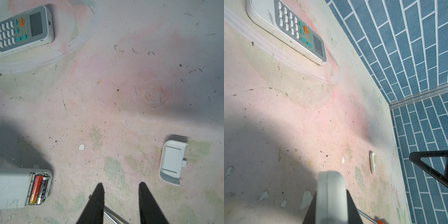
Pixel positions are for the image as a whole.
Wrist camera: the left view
sideways move to the loose cover at column 173, row 162 ... 78 millimetres to the right
sideways move to the remote control at column 1, row 191 ... 156 millimetres to the left
the remote control at column 1, row 191 up/down offset (gripper frame) ... 70 millimetres down
fingertip plane to the loose cover at column 173, row 162 ... 72 millimetres
